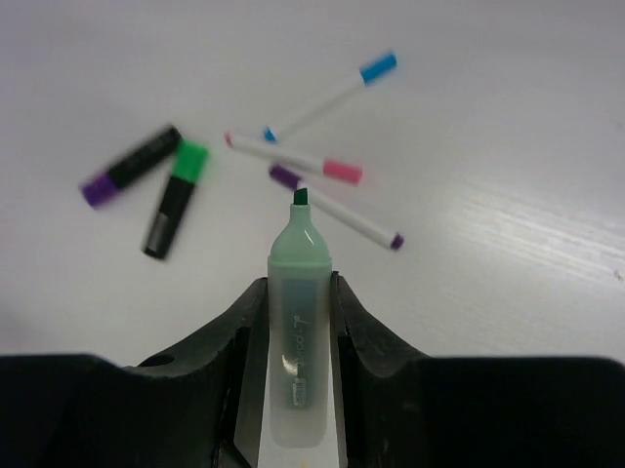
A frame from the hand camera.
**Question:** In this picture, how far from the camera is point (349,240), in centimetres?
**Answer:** Maybe 29.9 cm.

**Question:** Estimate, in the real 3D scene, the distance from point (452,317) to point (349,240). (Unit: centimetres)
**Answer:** I get 9.4 cm.

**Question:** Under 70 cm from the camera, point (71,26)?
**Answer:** yes

